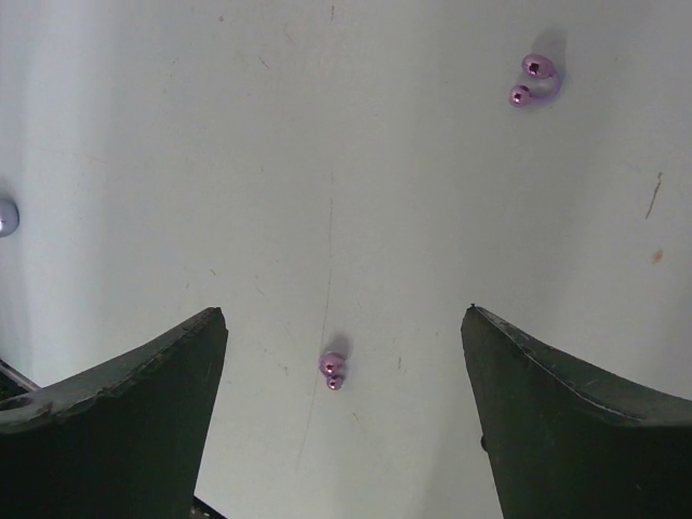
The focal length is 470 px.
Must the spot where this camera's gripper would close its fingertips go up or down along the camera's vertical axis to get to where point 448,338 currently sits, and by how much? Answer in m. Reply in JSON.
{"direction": "down", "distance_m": 0.038}

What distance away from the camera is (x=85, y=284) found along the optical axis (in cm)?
51.3

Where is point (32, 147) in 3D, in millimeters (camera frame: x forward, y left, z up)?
(525, 357, 127)

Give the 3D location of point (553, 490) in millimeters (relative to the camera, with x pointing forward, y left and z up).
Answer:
(85, -38, -43)

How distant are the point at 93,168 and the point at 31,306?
0.222m

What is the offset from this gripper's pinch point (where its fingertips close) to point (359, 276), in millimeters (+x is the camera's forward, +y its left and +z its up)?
(201, -11, 5)

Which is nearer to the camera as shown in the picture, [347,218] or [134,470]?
[134,470]

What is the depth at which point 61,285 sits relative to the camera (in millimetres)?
537

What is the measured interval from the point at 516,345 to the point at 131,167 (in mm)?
440

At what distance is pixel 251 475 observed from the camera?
1.425 ft

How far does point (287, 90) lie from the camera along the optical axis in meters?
0.358

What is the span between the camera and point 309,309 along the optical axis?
37.7 centimetres

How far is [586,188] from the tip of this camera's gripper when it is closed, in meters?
0.196

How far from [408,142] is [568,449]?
26.5cm

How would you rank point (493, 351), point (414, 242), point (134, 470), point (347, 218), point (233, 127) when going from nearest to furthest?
point (134, 470) → point (493, 351) → point (414, 242) → point (347, 218) → point (233, 127)

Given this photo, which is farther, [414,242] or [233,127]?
[233,127]

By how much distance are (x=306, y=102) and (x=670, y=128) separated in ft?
0.768

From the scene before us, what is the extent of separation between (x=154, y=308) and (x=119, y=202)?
0.113m

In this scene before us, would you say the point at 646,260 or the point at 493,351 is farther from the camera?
the point at 646,260

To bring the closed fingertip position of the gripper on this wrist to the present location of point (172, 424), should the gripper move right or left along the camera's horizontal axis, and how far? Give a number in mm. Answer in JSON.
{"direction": "left", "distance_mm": 38}

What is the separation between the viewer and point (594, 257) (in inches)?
10.82

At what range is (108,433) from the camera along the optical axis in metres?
0.075

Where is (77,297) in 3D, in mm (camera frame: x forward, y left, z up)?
(525, 306, -44)

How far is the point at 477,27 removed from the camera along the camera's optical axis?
0.943ft

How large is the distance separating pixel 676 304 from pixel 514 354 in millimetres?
214

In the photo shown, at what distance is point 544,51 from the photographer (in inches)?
10.70

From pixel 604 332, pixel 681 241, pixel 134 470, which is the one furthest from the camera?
pixel 604 332
